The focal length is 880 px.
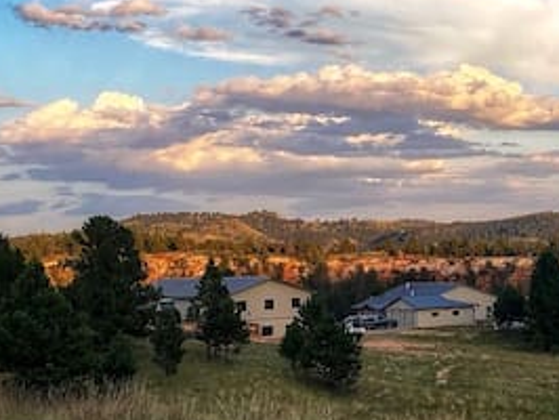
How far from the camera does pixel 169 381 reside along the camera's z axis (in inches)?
1980

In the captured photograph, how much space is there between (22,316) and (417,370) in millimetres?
36279

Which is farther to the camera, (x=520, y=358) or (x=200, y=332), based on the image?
(x=520, y=358)

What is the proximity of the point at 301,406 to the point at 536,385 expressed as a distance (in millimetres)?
49675

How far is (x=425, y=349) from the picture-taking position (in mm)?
73560

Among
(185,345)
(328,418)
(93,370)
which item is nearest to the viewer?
(328,418)

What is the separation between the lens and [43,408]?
1016cm

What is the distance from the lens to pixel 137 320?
170ft

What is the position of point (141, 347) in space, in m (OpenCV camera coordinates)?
(-8.59, 8.68, 59.16)

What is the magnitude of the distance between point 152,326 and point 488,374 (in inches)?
931

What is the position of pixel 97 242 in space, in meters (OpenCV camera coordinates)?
(-9.95, 1.72, 51.06)

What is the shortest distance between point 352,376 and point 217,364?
8849 mm

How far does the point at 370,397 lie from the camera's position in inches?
2113

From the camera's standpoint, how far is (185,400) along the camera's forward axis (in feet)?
40.7

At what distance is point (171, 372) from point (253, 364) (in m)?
9.02

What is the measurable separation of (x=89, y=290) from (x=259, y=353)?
1944cm

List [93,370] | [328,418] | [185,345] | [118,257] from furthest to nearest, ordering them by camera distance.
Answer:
[185,345], [118,257], [93,370], [328,418]

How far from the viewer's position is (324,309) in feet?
185

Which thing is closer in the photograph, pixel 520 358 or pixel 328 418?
pixel 328 418

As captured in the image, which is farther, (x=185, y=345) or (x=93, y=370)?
(x=185, y=345)

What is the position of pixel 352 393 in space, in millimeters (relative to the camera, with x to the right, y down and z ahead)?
(4481, 10964, 54190)

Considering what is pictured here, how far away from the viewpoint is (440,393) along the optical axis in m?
55.7

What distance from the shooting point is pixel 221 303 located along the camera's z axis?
2303 inches
